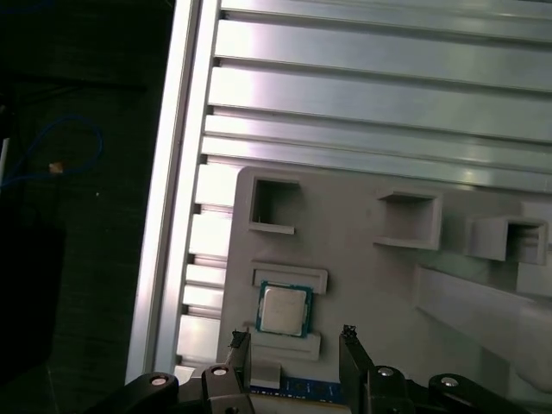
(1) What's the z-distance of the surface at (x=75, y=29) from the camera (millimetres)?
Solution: 1188 millimetres, roughly.
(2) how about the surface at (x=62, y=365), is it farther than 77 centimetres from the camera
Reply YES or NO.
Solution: YES.
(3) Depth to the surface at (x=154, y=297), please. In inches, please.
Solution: About 10.6 inches from the camera.
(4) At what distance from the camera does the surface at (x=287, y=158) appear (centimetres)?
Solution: 27.1 centimetres or so.
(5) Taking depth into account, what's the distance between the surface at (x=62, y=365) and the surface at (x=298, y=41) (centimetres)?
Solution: Looks like 129.7 centimetres.
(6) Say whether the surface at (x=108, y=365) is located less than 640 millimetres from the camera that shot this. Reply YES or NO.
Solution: NO.
